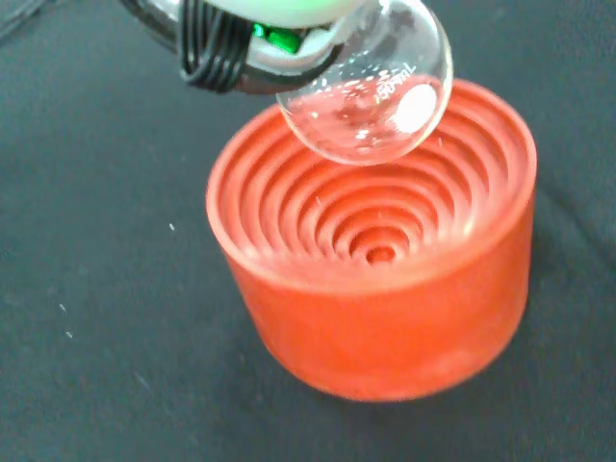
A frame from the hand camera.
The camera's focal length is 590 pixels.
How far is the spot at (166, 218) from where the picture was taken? 25.3 cm
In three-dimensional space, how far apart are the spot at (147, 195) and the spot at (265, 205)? 10.1 cm
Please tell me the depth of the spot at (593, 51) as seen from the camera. 27.6 cm
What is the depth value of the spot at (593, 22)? 29.3 cm
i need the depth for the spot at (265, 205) 18.5 cm
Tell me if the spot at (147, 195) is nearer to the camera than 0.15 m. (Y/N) N
